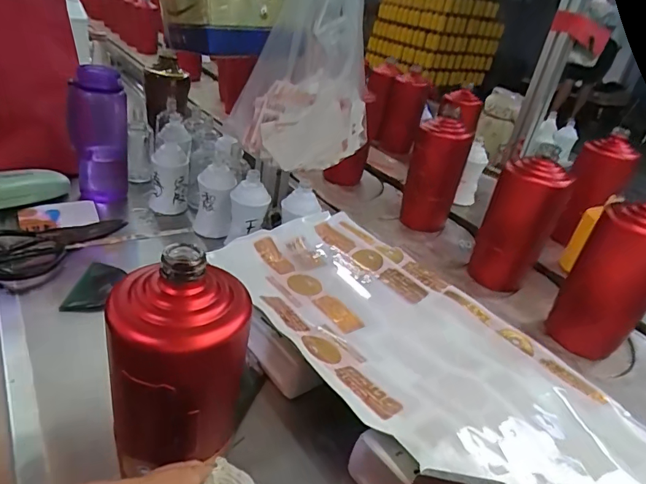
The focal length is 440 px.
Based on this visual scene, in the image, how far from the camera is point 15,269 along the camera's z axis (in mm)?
498

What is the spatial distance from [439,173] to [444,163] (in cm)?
1.7

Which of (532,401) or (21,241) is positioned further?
(21,241)

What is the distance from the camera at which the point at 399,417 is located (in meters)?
0.353

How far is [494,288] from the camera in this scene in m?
0.633

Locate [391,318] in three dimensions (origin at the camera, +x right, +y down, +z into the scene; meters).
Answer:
(0.073, 0.083, 0.478)

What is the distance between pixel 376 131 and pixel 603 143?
1.653ft

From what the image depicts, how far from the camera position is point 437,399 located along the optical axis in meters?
0.389

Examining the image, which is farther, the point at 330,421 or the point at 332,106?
the point at 332,106

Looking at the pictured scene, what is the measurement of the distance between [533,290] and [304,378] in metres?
0.389

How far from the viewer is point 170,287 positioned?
0.249 metres

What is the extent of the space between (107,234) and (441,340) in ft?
1.504

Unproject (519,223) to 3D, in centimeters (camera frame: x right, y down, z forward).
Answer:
(25.1, -2.3, 57.9)

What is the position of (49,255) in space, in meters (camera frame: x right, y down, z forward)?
(-0.341, 0.016, 0.535)

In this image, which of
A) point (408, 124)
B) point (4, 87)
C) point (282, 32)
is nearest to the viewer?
point (282, 32)

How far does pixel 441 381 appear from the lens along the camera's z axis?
409 millimetres

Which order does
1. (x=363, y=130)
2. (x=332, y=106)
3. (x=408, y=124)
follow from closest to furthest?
(x=332, y=106)
(x=363, y=130)
(x=408, y=124)

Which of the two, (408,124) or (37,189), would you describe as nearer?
(37,189)

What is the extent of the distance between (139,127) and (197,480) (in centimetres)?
64.9

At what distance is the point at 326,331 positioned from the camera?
44.1cm

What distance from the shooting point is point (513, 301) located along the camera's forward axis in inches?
23.86

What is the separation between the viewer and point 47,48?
61.7 cm

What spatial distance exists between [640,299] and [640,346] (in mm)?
104
